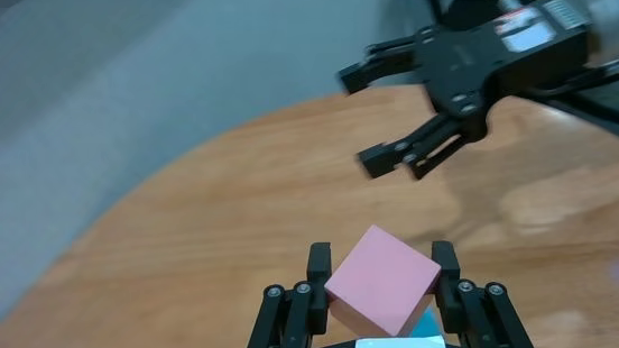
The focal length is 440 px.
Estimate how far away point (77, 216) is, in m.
0.464
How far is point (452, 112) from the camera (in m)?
0.239
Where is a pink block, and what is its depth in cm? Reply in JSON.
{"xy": [377, 290], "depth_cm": 15.2}
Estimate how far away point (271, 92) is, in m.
0.764
